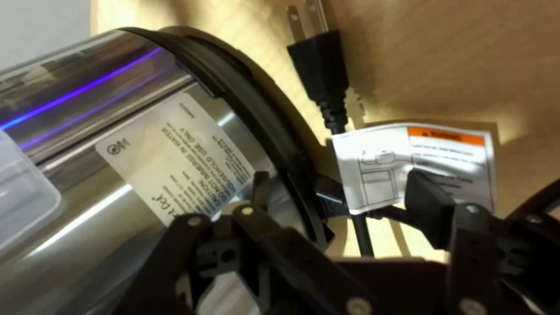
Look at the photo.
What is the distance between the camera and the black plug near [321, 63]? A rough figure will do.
0.16 meters
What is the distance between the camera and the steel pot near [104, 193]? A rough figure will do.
0.14 meters
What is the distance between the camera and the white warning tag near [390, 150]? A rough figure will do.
0.17 meters
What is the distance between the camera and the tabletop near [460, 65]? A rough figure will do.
0.14 meters
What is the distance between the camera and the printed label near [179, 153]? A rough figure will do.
0.16 meters
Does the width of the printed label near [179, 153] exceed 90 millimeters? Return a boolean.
false
